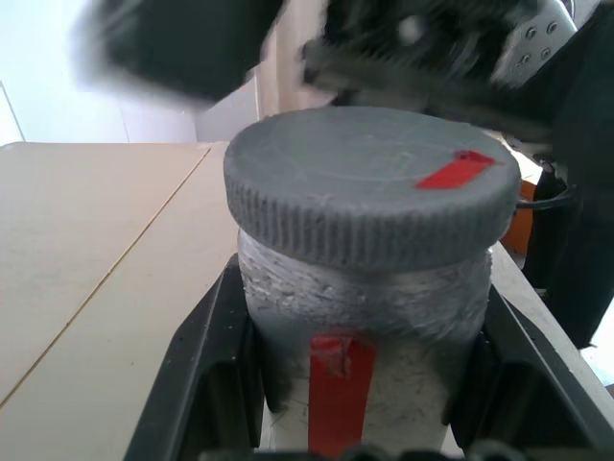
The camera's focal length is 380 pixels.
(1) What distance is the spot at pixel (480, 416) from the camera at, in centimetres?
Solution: The camera is 6.4 centimetres from the spot at pixel (480, 416).
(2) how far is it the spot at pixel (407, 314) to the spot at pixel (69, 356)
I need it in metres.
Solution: Best guess: 0.306 metres.
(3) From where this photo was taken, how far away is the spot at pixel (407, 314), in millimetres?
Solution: Roughly 55 millimetres from the viewpoint.
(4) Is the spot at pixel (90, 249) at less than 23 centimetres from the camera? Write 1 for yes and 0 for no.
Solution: 0
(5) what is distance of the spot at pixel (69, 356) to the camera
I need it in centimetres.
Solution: 27.7 centimetres or so.
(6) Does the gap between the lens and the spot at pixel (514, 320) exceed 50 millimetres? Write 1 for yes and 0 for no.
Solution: 1
